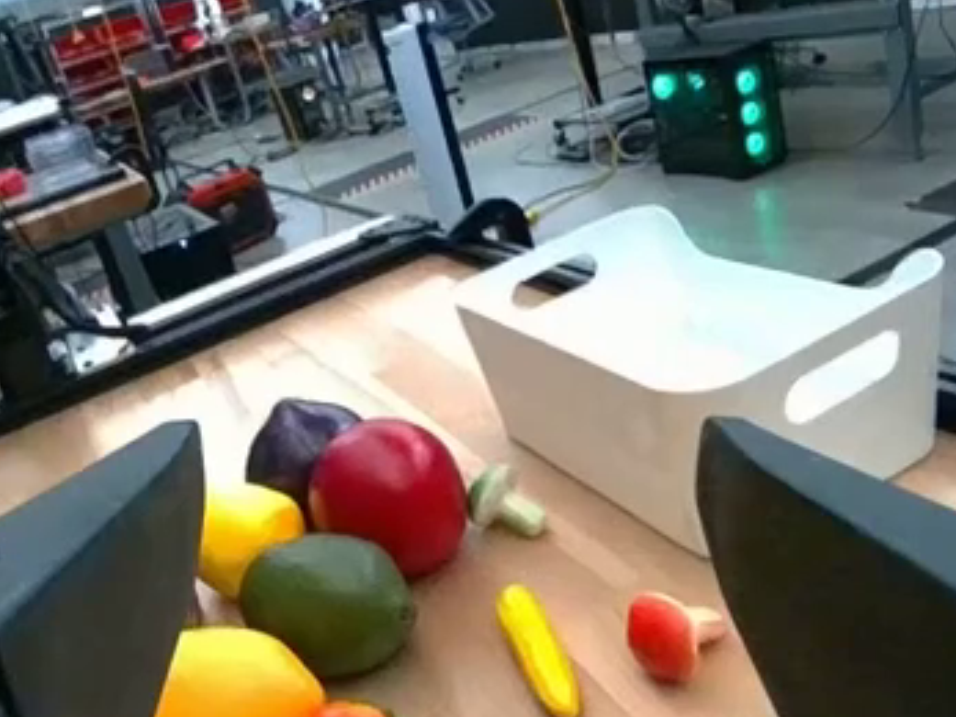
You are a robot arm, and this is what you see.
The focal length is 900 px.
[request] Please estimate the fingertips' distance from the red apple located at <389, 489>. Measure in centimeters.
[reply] 27.3 centimeters
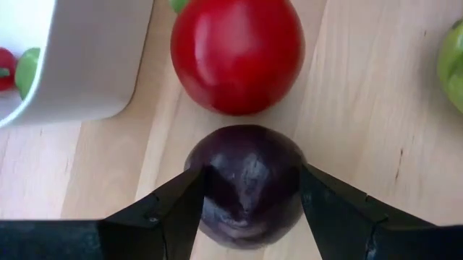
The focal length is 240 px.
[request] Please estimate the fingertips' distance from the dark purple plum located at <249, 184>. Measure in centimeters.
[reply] 0.8 centimeters
